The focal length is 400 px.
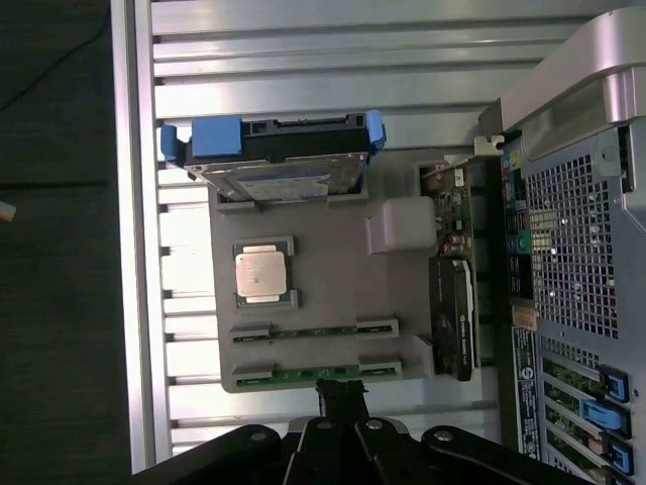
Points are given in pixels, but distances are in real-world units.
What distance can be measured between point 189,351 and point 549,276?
30.9 cm

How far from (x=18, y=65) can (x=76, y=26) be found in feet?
0.723

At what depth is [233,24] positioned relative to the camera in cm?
37.5

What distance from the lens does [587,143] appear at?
0.788 ft

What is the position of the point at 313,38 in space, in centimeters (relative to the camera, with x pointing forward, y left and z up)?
(37.6, 0.8, 19.8)

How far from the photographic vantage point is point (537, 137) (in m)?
0.308

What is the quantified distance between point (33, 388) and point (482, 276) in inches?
54.83

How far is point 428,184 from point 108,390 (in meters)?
1.243

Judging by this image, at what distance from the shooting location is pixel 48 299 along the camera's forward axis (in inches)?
47.80

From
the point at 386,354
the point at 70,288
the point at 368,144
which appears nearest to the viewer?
the point at 368,144

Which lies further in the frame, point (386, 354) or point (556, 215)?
point (386, 354)

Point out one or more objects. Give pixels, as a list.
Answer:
- ram (313,372)

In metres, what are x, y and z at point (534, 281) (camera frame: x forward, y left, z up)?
(0.311, -0.167, -0.027)

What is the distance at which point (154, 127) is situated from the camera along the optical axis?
373 mm

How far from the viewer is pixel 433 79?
14.72 inches

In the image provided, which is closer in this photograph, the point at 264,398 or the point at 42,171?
the point at 264,398

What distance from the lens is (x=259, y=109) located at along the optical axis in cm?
37.2

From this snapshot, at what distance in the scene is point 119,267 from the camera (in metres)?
1.213
